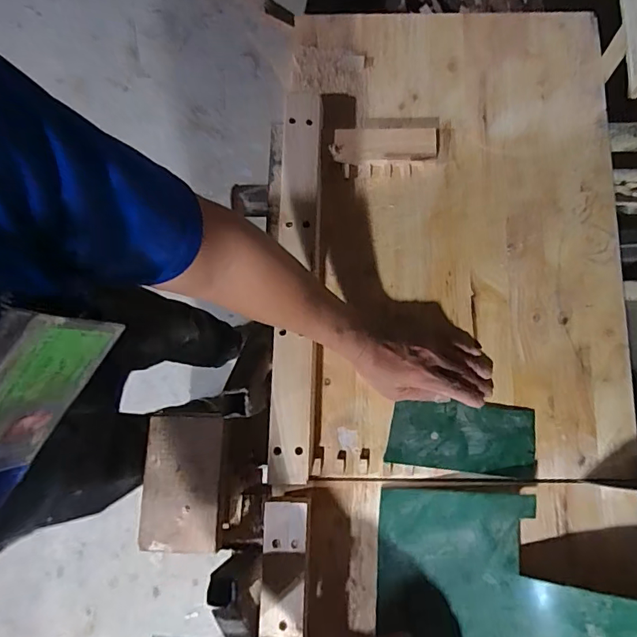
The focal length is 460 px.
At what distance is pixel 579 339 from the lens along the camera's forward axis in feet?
1.863

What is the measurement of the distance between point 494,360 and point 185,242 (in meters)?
0.421

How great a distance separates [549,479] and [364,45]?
64.7 cm

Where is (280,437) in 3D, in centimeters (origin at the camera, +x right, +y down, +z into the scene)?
(-4.1, 14.2, 58.4)

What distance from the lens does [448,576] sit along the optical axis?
0.561m

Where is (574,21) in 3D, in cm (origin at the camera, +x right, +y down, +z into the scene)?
(37.6, -43.8, 60.2)

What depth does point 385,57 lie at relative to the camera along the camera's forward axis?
63.5 centimetres

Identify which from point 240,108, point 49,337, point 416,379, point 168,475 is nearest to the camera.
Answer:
point 49,337

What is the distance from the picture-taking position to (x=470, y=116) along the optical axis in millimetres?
615

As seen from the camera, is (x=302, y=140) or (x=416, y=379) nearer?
(x=416, y=379)

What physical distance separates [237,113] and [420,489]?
4.749 feet

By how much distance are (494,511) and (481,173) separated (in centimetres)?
43.4

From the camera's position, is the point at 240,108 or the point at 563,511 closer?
the point at 563,511

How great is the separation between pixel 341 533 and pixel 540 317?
382mm

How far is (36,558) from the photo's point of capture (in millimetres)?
1370

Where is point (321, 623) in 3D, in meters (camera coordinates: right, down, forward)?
(0.009, 0.349, 0.564)

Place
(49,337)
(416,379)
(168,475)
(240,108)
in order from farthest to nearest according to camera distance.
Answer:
(240,108) → (168,475) → (416,379) → (49,337)

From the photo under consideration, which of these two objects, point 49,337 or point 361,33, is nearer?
point 49,337

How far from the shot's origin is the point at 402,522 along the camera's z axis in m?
0.576

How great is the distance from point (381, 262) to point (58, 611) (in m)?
1.396

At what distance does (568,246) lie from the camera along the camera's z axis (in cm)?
58.0

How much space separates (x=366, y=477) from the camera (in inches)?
23.36

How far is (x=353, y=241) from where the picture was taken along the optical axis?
2.058 feet
